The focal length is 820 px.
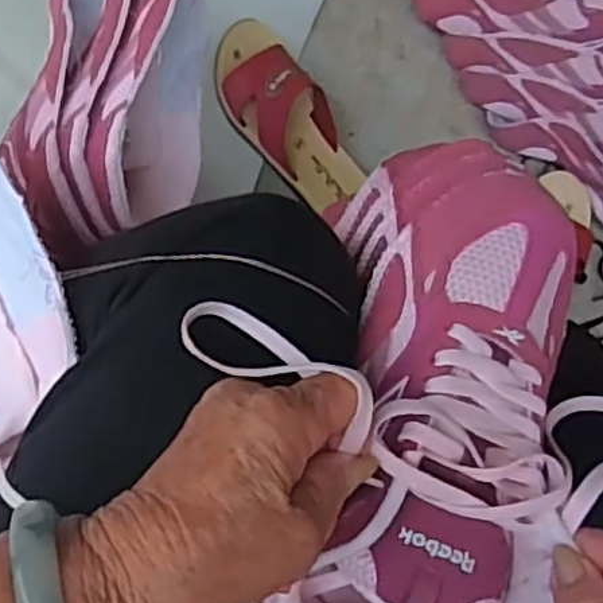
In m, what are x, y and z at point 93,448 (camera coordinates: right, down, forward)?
(-0.093, 0.066, 0.360)

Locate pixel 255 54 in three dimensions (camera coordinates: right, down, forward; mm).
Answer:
(-47, -241, 814)

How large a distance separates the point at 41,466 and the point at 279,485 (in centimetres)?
14.9

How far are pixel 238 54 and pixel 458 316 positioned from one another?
53.6cm

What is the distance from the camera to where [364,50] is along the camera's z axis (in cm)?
87.2

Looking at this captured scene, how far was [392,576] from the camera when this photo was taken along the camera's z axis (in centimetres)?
32.4

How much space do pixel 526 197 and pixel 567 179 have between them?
18.97 inches

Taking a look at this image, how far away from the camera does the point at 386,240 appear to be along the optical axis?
415 mm

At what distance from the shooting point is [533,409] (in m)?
0.36

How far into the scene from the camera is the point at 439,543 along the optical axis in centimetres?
32.7

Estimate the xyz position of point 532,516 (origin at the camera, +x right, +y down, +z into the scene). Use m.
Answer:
(0.094, 0.089, 0.335)

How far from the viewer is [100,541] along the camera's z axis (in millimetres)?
248

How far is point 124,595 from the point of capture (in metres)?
0.24

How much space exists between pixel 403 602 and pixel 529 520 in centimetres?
6.3

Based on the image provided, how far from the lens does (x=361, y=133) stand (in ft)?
2.81

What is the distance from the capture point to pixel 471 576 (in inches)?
13.01

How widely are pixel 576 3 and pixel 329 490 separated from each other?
2.044ft
